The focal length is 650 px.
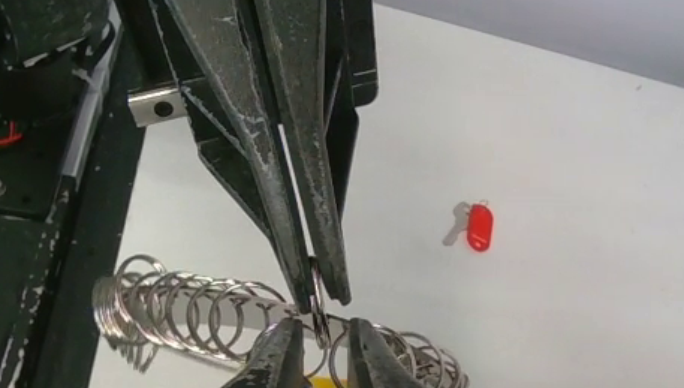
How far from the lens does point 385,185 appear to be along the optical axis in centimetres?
55.4

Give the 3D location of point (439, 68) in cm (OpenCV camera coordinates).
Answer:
(9.9, -12.6, 67.2)

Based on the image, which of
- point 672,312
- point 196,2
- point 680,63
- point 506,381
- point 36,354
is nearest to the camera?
point 196,2

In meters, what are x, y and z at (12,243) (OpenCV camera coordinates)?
(-0.217, 0.033, 0.418)

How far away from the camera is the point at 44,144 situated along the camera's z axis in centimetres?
46.5

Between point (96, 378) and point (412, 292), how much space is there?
23.6 cm

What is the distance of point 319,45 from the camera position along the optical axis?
0.15 meters

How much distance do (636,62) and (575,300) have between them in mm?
441

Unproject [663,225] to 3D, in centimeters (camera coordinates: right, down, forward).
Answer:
(31.5, 3.1, 63.1)

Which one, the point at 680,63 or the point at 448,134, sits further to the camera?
the point at 680,63

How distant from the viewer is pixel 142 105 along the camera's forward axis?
0.676 feet

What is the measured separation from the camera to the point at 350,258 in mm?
497

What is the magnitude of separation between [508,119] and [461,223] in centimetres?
15.6

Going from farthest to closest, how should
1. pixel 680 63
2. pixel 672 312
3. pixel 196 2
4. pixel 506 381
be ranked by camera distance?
pixel 680 63 → pixel 672 312 → pixel 506 381 → pixel 196 2

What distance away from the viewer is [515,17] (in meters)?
0.80

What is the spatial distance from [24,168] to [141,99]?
0.954 ft

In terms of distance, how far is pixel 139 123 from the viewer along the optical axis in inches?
8.25

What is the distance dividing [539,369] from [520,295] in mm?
64

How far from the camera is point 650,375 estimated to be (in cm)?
51.6

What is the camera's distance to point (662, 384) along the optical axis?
20.22 inches

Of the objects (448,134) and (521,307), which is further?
(448,134)

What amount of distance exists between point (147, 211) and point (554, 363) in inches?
13.05

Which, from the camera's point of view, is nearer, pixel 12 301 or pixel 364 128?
pixel 12 301
